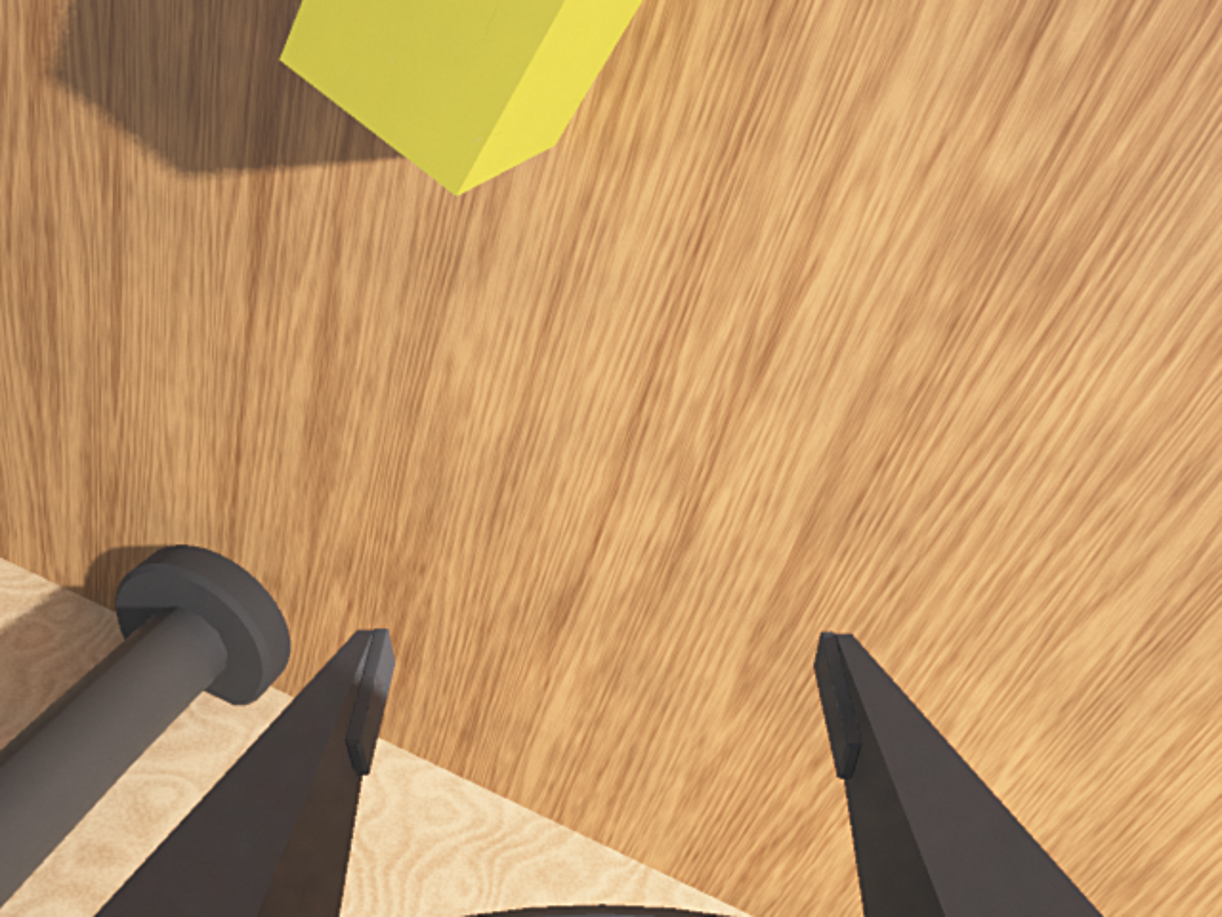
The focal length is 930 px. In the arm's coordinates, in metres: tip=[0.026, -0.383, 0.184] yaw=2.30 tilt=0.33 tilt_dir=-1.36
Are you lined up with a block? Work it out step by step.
Block: at (457, 73)
Spot straight below the gripper: (783, 263)
Offset right in the picture ≈ -0.077 m
Offset up in the picture ≈ 0.064 m
Picture right, in the arm's axes = (cos(yaw), sin(yaw)) = (cos(2.30), sin(2.30)) = (-0.666, 0.746)
Picture up, in the arm's axes = (-sin(yaw), cos(yaw)) = (-0.746, -0.666)
Move = offset right × picture right + offset up × picture up = -0.077 × (-0.666, 0.746) + 0.064 × (-0.746, -0.666) = (0.004, -0.100) m
New position = tip + move = (0.026, -0.383) + (0.004, -0.100) = (0.030, -0.483) m
Distance to move = √(0.004² + (-0.100)²) = 0.100 m
Lined up (within 0.02 m)? 0.100 ≥ 0.02, so no
